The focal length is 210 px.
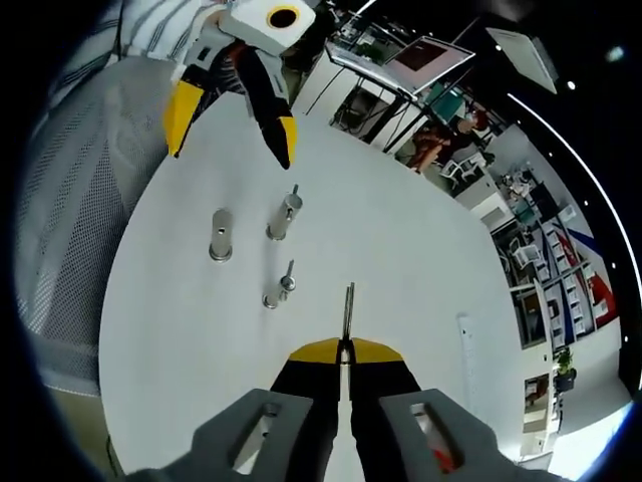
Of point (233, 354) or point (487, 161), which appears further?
point (487, 161)

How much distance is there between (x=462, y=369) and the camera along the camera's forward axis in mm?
318

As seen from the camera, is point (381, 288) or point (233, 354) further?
point (381, 288)

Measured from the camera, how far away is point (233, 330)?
0.18 m

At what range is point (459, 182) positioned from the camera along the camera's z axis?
305.8cm

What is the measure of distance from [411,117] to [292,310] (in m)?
2.09

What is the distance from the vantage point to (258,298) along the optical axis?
208 millimetres

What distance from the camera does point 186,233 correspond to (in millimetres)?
194

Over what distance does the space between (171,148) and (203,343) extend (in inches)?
6.59

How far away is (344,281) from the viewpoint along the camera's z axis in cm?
27.7

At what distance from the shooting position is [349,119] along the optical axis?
7.427ft

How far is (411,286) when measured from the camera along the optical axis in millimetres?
342

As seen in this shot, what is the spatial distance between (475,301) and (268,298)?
0.51 m

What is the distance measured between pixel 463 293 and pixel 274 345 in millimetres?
443

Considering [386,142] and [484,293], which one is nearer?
[484,293]

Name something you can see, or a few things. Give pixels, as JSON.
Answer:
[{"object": "cotter pin", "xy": [347, 310]}]

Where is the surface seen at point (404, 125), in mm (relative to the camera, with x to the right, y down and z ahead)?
(674, -1165, 1734)

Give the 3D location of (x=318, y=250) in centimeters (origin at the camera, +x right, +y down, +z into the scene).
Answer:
(-2.1, 0.6, 27.9)
